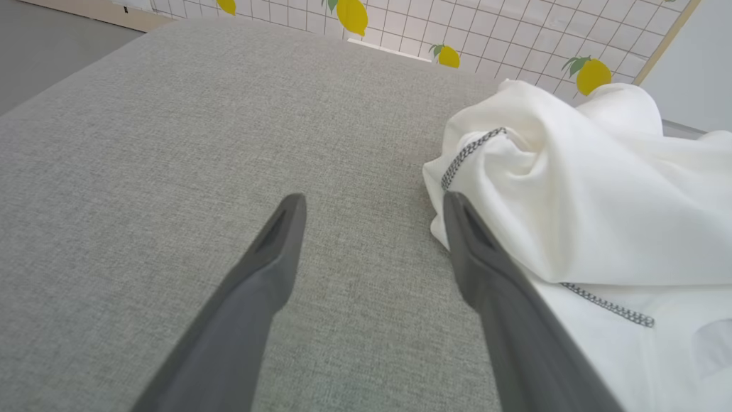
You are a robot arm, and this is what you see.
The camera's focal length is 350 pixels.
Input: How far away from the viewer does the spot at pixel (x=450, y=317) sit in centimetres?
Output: about 16.7 centimetres
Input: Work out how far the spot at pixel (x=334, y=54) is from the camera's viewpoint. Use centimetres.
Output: about 33.6 centimetres
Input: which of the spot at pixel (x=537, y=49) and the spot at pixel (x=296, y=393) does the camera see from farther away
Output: the spot at pixel (x=537, y=49)
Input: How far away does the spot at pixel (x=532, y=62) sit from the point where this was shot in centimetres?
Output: about 77.3 centimetres
